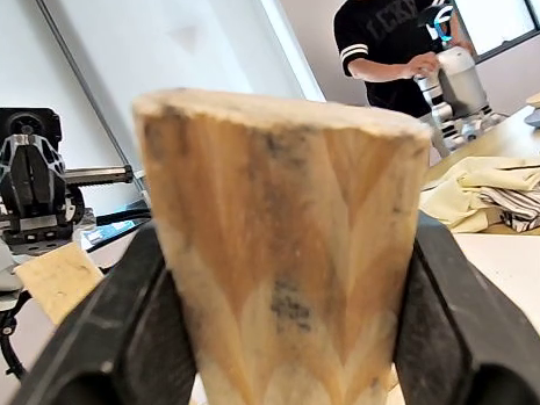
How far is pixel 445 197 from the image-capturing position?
507mm

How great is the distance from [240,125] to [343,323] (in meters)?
0.039

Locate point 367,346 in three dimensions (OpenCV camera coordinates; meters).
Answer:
(0.018, 0.027, 0.066)

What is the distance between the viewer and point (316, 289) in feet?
0.199

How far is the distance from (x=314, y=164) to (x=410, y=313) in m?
0.032

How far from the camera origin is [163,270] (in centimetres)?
6.2

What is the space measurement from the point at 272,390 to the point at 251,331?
0.015m

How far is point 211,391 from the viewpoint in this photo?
73 millimetres

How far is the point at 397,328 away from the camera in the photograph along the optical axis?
0.066 m

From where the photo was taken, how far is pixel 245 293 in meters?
0.062

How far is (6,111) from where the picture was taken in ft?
0.950

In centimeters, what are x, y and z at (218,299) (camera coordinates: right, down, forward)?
(-0.9, 1.7, 6.3)

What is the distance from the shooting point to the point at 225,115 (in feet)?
0.176

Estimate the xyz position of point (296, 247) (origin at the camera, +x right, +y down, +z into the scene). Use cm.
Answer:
(0.4, 0.7, 5.8)

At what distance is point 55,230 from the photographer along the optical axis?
0.907 feet

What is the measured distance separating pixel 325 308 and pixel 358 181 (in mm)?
23

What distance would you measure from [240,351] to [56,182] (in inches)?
9.89

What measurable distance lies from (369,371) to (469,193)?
0.505m
